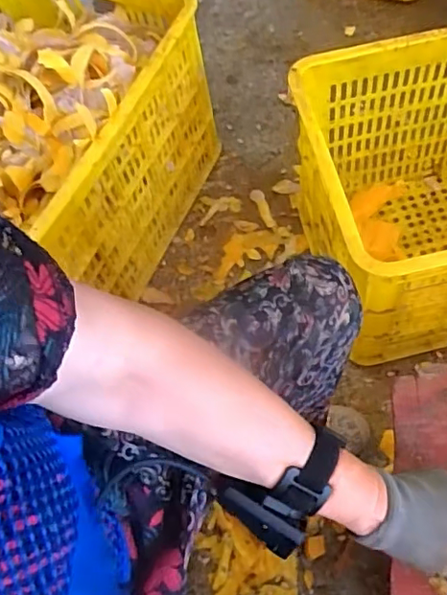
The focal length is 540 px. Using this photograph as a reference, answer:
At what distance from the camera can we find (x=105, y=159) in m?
0.696

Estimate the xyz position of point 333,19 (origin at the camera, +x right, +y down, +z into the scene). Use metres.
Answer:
(0.222, -0.542, 1.064)

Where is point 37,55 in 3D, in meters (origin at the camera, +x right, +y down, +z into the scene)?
(-0.218, -0.295, 0.729)

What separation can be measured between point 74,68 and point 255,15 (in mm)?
515

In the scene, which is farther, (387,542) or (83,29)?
(83,29)

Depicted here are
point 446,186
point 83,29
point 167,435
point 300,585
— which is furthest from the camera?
point 446,186

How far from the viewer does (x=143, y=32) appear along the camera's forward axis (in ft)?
2.672

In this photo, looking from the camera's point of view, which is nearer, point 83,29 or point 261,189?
point 83,29

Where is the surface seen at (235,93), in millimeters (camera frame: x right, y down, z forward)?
(32, -380, 1044)

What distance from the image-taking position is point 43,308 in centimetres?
26.0

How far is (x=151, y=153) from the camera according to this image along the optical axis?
80.8 cm

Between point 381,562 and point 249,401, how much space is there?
47.8 centimetres

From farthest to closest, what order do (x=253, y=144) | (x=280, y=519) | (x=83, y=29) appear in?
(x=253, y=144) > (x=83, y=29) > (x=280, y=519)

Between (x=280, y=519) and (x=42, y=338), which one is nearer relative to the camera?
(x=42, y=338)

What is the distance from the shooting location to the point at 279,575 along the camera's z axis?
2.232 feet

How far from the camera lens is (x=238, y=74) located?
1.059 m

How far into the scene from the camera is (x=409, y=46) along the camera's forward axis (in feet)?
2.292

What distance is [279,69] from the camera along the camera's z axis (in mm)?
1046

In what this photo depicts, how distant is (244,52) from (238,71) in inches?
1.80

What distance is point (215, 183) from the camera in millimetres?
969

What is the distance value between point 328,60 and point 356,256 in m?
0.288

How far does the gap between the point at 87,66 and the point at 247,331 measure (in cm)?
49.2

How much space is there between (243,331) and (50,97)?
471mm
